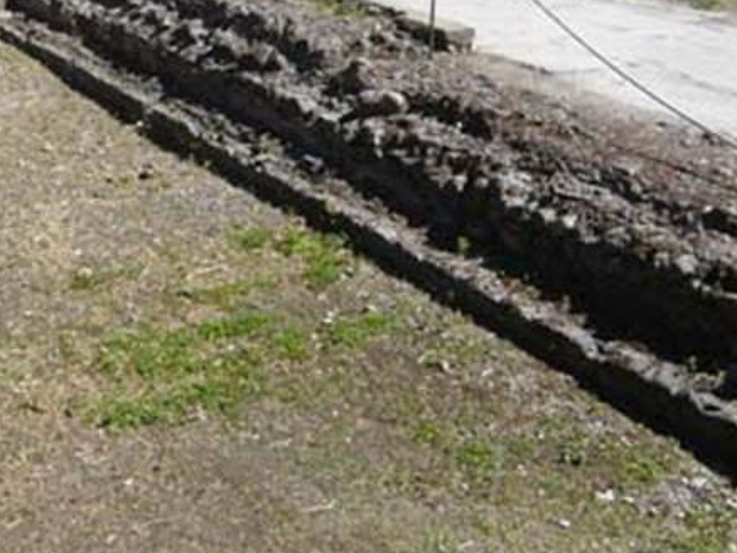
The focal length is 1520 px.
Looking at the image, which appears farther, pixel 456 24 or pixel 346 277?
pixel 456 24

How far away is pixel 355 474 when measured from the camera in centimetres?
476

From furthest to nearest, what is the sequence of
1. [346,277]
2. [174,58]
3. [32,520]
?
[174,58]
[346,277]
[32,520]

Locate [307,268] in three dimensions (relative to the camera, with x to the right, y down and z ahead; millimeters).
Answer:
(-257, -33, 6396)

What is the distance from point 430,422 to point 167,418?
2.89 feet

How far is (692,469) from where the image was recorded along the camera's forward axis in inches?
188

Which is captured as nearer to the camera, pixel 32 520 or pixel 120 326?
pixel 32 520

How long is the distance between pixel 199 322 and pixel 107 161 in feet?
7.74

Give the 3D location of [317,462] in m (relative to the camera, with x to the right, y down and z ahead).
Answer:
(-0.16, 0.59, 4.83)

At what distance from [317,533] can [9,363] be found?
5.44ft

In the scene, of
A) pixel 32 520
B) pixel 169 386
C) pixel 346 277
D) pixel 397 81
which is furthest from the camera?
pixel 397 81

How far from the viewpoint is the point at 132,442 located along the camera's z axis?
4964 mm

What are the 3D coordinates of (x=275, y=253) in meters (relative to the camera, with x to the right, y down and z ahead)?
(-0.41, -0.10, 6.60)

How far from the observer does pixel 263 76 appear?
317 inches

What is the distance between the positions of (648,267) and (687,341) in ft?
1.02

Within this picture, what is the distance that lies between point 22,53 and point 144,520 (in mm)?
6536

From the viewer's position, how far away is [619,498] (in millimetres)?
4628

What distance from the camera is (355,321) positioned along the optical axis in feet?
19.2

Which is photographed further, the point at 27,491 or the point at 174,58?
the point at 174,58

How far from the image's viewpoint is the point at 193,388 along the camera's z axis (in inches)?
209

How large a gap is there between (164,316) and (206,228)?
1.05 m

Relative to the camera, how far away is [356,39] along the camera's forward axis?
26.7 feet

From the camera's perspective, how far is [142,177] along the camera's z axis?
7673 mm
